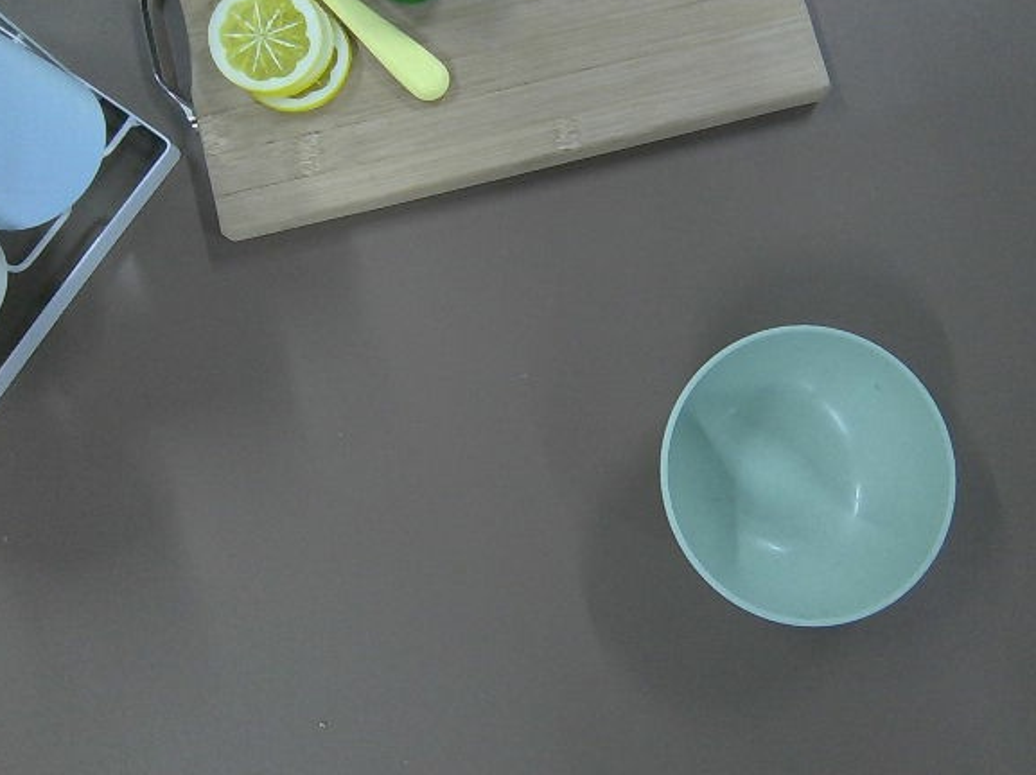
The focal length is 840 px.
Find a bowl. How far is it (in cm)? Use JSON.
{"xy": [808, 460], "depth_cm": 43.5}
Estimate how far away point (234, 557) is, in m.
0.423
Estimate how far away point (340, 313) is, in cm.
43.8
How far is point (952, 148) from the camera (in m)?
0.457
